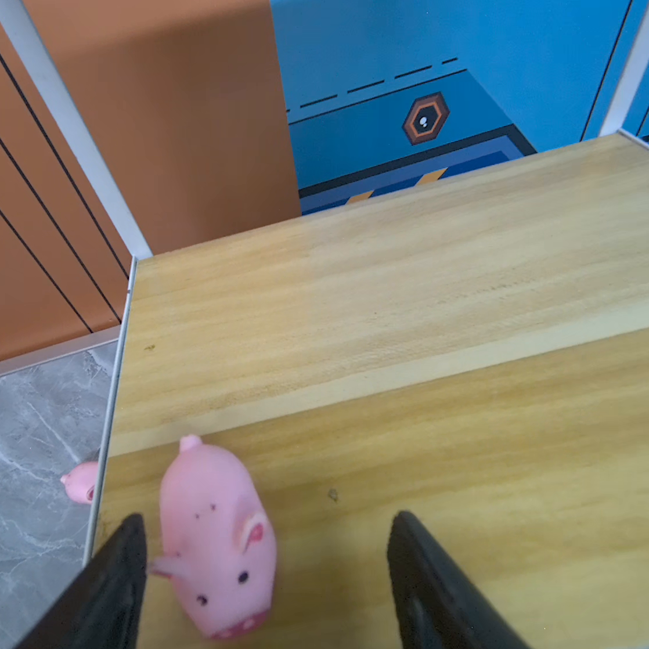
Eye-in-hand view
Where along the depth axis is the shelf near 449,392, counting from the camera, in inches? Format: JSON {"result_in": 5.6}
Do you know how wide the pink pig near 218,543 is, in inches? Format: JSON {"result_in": 1.3}
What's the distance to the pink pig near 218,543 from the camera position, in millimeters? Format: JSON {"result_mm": 101}
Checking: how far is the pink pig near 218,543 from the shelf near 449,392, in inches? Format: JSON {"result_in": 3.7}
